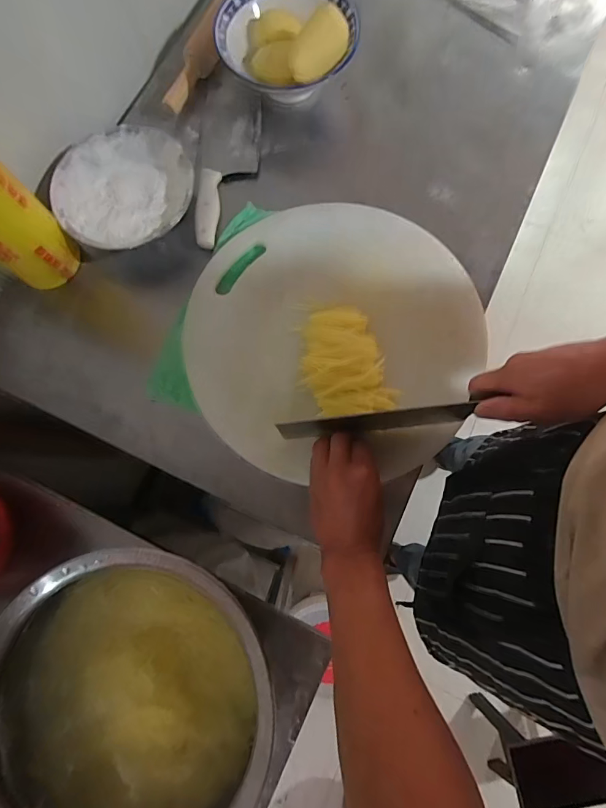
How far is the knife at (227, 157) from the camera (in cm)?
57.1
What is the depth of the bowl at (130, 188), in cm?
54.0
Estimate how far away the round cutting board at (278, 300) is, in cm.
50.7
